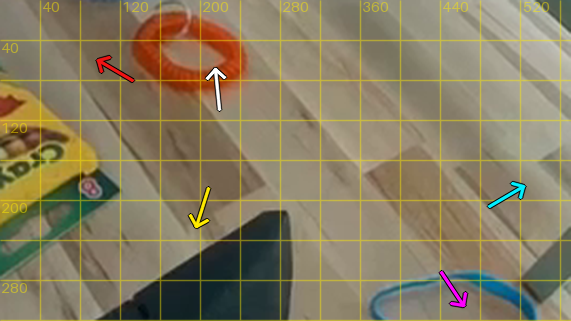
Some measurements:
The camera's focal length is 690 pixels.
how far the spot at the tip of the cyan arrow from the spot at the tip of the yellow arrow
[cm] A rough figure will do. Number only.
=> 17
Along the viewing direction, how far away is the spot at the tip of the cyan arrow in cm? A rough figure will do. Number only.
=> 36
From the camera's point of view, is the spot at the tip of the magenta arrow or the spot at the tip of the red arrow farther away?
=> spot at the tip of the red arrow
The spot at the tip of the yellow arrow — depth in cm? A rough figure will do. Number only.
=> 31
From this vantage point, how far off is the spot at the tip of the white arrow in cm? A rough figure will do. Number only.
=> 36
